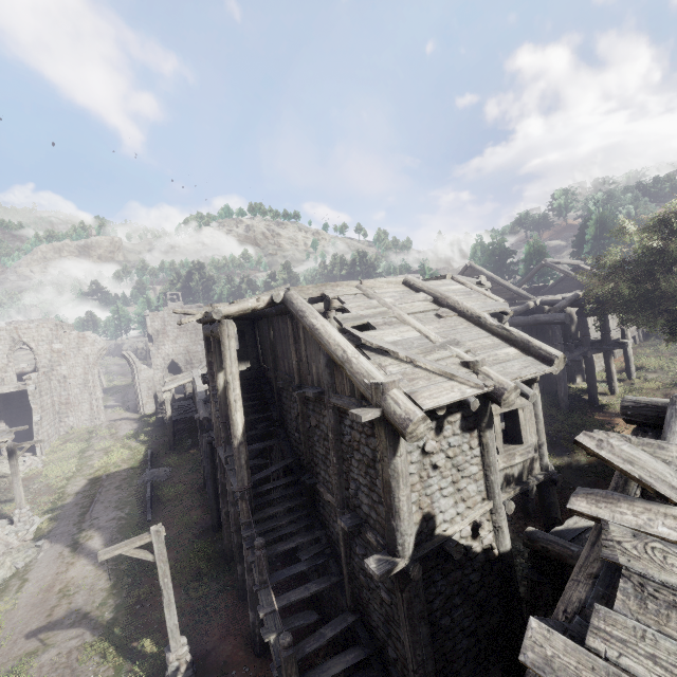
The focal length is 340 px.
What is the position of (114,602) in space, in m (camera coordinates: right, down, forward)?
(-8.57, 10.11, 12.97)

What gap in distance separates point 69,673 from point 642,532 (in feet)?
51.7

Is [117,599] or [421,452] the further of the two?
[117,599]

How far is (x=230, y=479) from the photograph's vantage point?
11.5 metres

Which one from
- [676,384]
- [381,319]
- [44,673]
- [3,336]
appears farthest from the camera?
[3,336]

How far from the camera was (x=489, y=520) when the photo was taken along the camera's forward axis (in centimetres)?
771

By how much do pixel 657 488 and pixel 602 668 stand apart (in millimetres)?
1756

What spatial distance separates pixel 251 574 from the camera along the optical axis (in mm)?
10273

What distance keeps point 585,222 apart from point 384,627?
5126cm

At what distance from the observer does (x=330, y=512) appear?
972 centimetres

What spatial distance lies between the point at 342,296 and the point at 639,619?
928 centimetres

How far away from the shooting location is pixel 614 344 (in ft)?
63.2

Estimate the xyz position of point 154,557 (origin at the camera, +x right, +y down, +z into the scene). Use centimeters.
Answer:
(-512, 612, 944)

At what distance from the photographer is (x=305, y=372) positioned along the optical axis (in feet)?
34.5

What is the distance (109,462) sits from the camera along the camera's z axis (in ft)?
82.9

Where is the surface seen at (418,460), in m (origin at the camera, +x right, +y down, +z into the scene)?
(1.64, 2.51, 6.96)

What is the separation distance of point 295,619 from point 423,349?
7603mm

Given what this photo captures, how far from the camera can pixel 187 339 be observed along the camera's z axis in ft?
124

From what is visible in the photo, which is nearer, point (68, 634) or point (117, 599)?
point (68, 634)

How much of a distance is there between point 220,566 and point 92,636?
14.5 feet

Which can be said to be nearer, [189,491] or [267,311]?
[267,311]

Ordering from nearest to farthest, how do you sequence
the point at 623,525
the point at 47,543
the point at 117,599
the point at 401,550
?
the point at 623,525, the point at 401,550, the point at 117,599, the point at 47,543

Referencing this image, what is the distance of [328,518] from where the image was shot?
32.7ft
